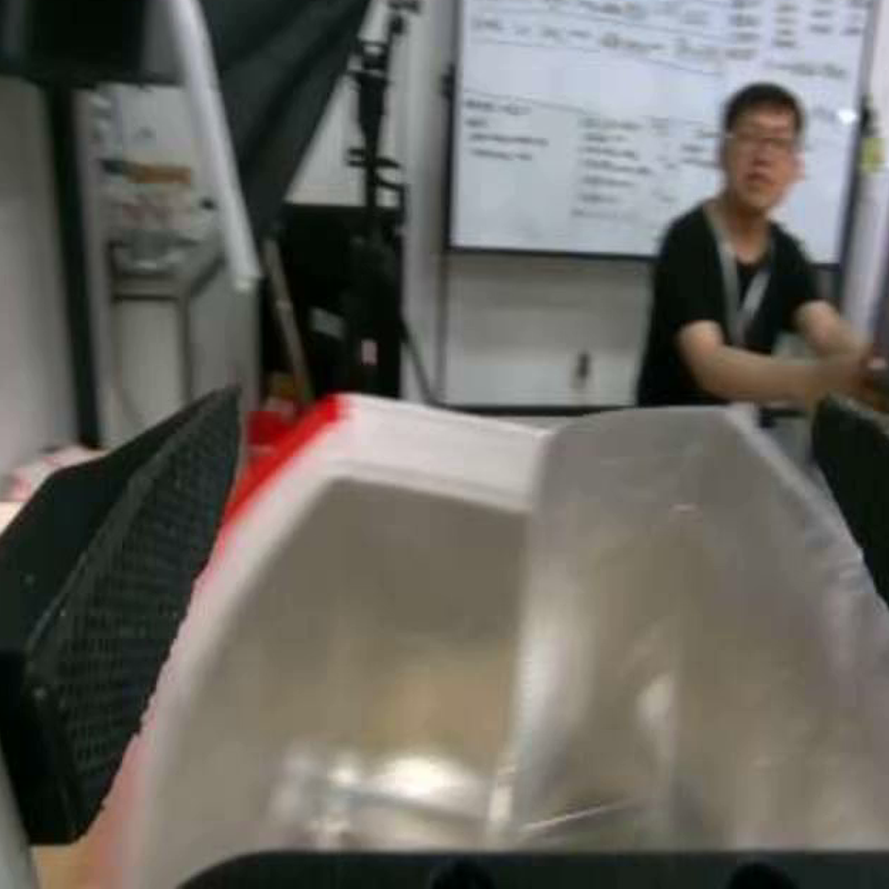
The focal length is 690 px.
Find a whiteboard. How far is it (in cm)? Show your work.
Pixel: (618, 16)
Edges: (458, 63), (863, 87)
Apparent span = √((863 - 458)² + (87 - 63)²) = 406 px
True span ≈ 141.0 cm
Distance from the camera = focal length · true span / apparent span = 690 · 141.0 / 406 = 239.6 cm
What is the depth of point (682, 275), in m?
1.671
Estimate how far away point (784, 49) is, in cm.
231.1
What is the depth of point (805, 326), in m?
1.697
